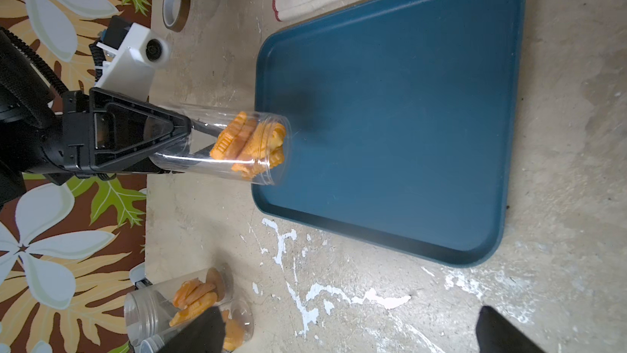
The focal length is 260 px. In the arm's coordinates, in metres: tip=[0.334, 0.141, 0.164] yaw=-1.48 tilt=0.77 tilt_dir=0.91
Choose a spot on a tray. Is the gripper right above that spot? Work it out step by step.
Tray: at (398, 127)
Going straight down, the gripper lands at: (451, 246)
Gap right in the image ≈ -0.046 m
Gap up in the image ≈ 0.101 m
Image right, in the arm's axes = (cos(yaw), sin(yaw)) = (cos(-1.48), sin(-1.48)) = (0.091, -0.996)
Image up, in the arm's axes = (-sin(yaw), cos(yaw)) = (0.996, 0.091)
Move = gap right · image right + gap up · image up = -0.046 · (0.091, -0.996) + 0.101 · (0.996, 0.091) = (0.096, 0.055) m
Goal = tip + move = (0.334, 0.141) + (0.096, 0.055) = (0.430, 0.196) m
Length of the move = √(0.096² + 0.055²) = 0.111 m
Lined up (within 0.02 m)? 0.111 ≥ 0.02, so no
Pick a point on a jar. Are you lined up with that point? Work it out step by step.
Jar: at (206, 147)
Going straight down, the gripper lands at: (451, 246)
Gap right in the image ≈ -0.181 m
Gap up in the image ≈ 0.079 m
Image right, in the arm's axes = (cos(yaw), sin(yaw)) = (cos(-1.48), sin(-1.48)) = (0.091, -0.996)
Image up, in the arm's axes = (-sin(yaw), cos(yaw)) = (0.996, 0.091)
Move = gap right · image right + gap up · image up = -0.181 · (0.091, -0.996) + 0.079 · (0.996, 0.091) = (0.062, 0.187) m
Goal = tip + move = (0.334, 0.141) + (0.062, 0.187) = (0.396, 0.328) m
Length of the move = √(0.062² + 0.187²) = 0.197 m
Lined up (within 0.02 m)? 0.197 ≥ 0.02, so no
